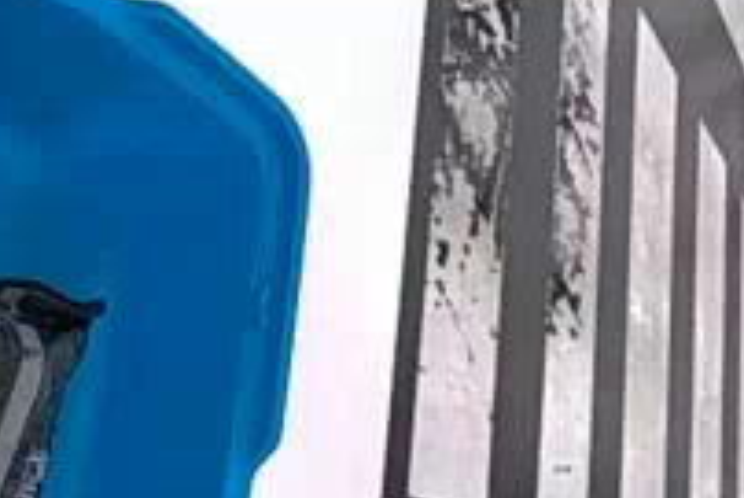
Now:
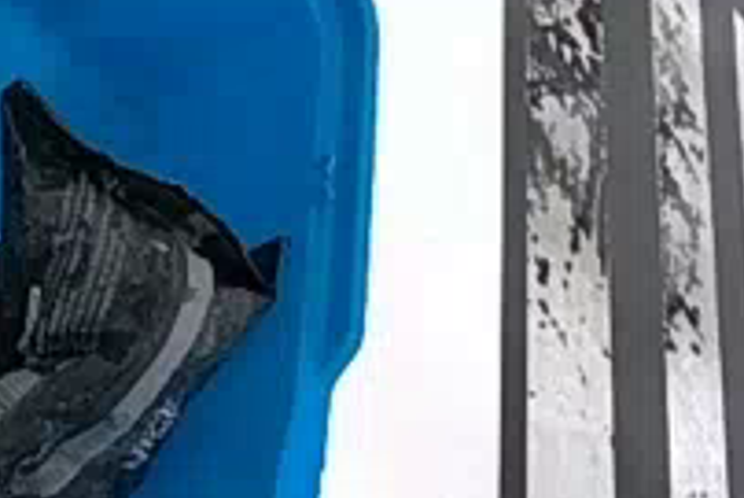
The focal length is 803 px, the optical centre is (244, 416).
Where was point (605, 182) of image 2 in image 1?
[507, 170]
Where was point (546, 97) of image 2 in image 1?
[460, 82]
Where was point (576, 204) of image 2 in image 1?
[478, 189]
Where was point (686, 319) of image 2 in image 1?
[568, 304]
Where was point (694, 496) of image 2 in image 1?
[559, 469]
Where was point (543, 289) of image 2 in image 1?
[441, 270]
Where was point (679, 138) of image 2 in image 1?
[578, 131]
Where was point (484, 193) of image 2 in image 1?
[388, 255]
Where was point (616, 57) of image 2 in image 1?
[528, 46]
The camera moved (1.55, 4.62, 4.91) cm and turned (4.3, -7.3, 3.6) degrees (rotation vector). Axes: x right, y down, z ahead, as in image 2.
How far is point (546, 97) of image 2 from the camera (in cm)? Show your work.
In image 1: (460, 82)
Lens distortion: small
Without the rotation = (460, 82) rotated by (-4.3, 7.3, -3.6) degrees = (546, 122)
Disparity in y = 122 - 97 = 25 px
Pixels from centre = 122 - 416 = -294 px
Depth = (focal length * move down - pixels from centre * move ahead) / disparity = (803 * 4.62 - (-294) * 4.91) / 25 = (3709.86 - (-1443.54)) / 25 = 5153.4 / 25 = 206.1 cm
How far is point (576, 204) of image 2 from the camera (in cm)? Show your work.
In image 1: (478, 189)
Lens distortion: small
Without the rotation = (478, 189) rotated by (-4.3, 7.3, -3.6) degrees = (575, 226)
Disparity in y = 226 - 204 = 22 px
Pixels from centre = 226 - 416 = -190 px
Depth = (focal length * move down - pixels from centre * move ahead) / disparity = (803 * 4.62 - (-190) * 4.91) / 22 = (3709.86 - (-932.9)) / 22 = 4642.76 / 22 = 211.0 cm
